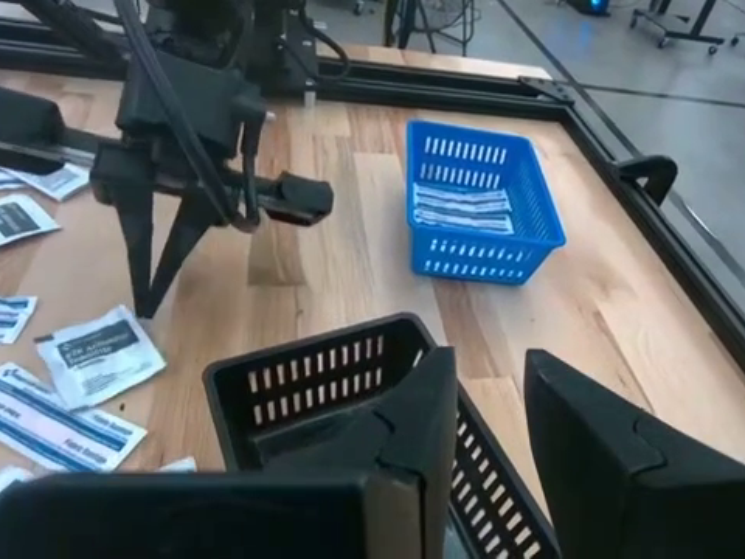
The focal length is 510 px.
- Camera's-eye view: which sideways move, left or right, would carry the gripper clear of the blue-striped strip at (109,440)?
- right
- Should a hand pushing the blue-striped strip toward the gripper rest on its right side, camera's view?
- no
